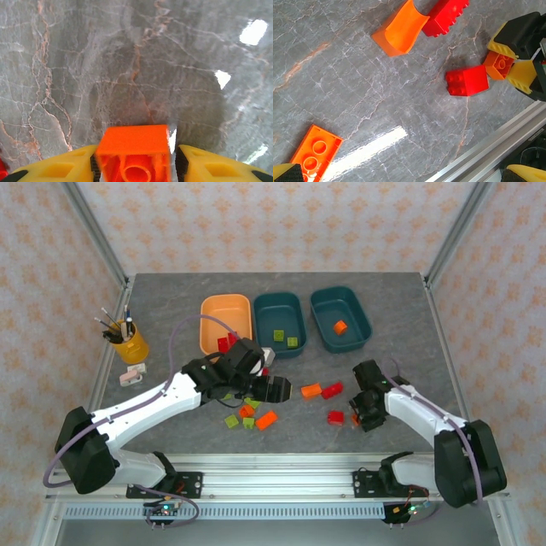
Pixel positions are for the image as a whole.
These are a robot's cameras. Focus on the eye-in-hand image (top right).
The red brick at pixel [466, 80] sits 20.3 cm from the gripper's fingertips.
